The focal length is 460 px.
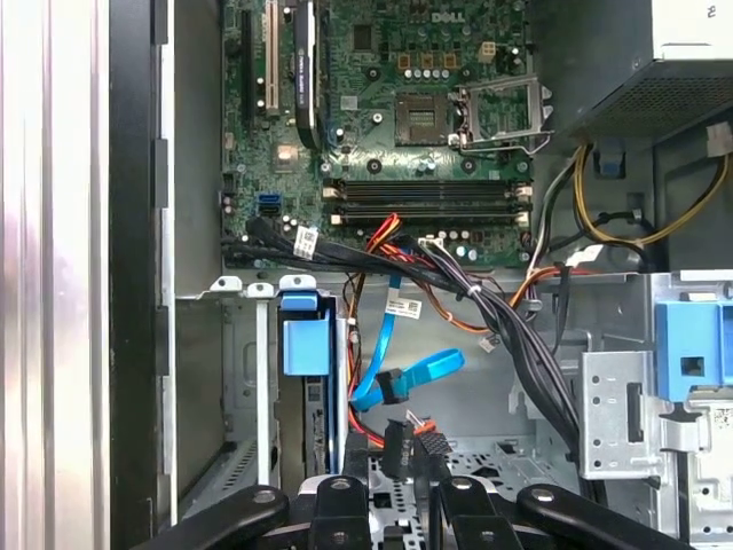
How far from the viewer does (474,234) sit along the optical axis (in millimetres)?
354

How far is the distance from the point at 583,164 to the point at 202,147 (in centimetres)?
28.0

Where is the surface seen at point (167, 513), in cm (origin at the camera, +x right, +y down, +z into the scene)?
(-8.9, 10.6, 20.5)

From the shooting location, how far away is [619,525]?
0.10 m

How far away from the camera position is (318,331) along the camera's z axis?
21.8cm

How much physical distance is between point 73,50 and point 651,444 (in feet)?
1.62

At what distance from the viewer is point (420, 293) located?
377 mm

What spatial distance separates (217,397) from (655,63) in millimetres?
347

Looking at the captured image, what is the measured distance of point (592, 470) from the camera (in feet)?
0.70

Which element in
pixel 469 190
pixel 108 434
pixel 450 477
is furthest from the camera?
pixel 469 190

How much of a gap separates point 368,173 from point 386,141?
1.17 inches

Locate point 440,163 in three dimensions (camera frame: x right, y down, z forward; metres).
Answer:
(0.061, -0.093, 0.362)

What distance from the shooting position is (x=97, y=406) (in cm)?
37.1

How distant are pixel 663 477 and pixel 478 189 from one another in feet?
0.73

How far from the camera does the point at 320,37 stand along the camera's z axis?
1.110 feet

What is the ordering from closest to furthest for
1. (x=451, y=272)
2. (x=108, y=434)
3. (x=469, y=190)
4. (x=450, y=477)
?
(x=450, y=477)
(x=108, y=434)
(x=451, y=272)
(x=469, y=190)

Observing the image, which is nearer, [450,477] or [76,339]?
[450,477]

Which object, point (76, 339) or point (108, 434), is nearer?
point (108, 434)

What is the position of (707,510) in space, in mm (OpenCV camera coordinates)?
(166, 111, 217)

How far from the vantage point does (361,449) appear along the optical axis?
147mm

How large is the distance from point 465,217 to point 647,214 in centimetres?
16.5

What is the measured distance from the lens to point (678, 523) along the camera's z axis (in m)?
0.22

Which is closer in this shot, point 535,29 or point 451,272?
point 451,272
